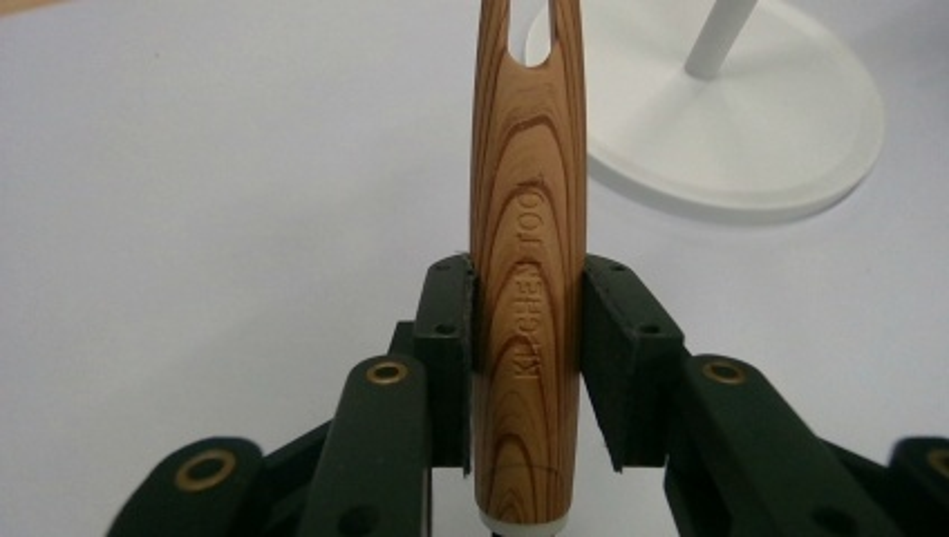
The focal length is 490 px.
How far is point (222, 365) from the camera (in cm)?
19.3
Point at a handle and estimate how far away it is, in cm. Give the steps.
Location: (529, 278)
Endpoints: (473, 268), (583, 268)
Span in pixels = 583 - 473 = 110 px
Real span: about 2.2 cm
Depth = focal length * real span / span in pixels = 490 * 2.2 / 110 = 9.8 cm
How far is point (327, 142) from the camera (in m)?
0.261
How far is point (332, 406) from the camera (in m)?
0.186
